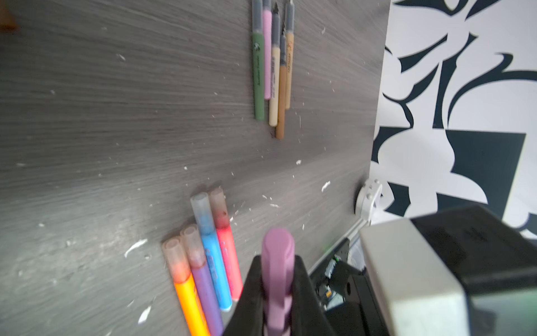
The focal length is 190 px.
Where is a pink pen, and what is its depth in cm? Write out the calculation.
Pixel: (278, 242)
Endpoints: (262, 281), (292, 281)
Size in the image = 292 − 262 = 30 px
Physical size ≈ 1.1 cm
Depth = focal length × physical size ÷ size in the image = 190 × 1.1 ÷ 30 = 7.0 cm
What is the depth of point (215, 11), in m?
0.164
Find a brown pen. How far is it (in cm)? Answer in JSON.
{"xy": [280, 126], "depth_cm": 23.5}
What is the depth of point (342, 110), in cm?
37.8
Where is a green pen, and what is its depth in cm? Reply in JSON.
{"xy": [258, 40], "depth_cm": 19.1}
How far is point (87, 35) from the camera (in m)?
0.111
